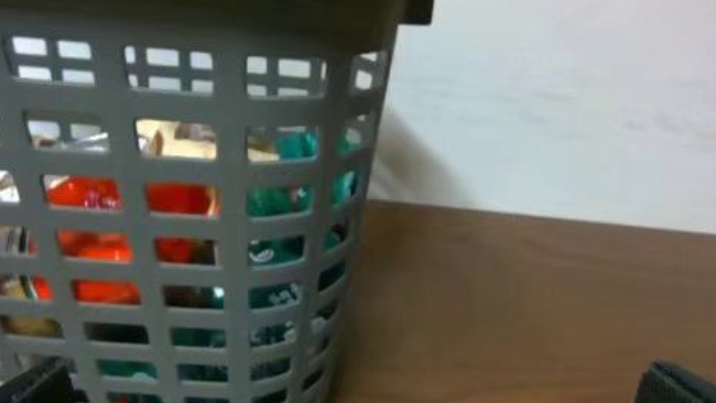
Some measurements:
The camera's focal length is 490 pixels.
Q1. Am I right that the spot at pixel [146, 304] is closer to the camera than the spot at pixel [538, 140], or not? Yes or no?
A1. Yes

Q2. Am I right that the spot at pixel [275, 49] is closer to the camera than the spot at pixel [662, 40], or not? Yes or no?
A2. Yes

Q3. Am I right that the spot at pixel [465, 327] is closer to the camera than the spot at pixel [335, 333], or not? Yes or no?
A3. No

